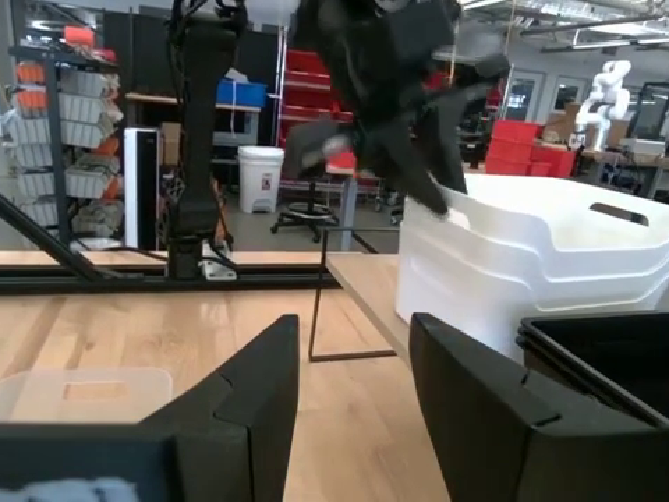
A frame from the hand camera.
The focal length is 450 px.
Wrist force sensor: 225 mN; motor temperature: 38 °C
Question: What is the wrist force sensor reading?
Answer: 225 mN

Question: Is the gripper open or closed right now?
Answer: The gripper is open.

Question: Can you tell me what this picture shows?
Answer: A robot gripper's view over a wooden table in a workshop, with a white bin and a black container on the right, a blurry dark robot arm above, and shelves of bins in the background.

Question: What's the length of the vector from the spot at pixel (311, 368) to the spot at pixel (165, 293) in centimetres? A rough figure will do. Leave out the unit.
Answer: 29

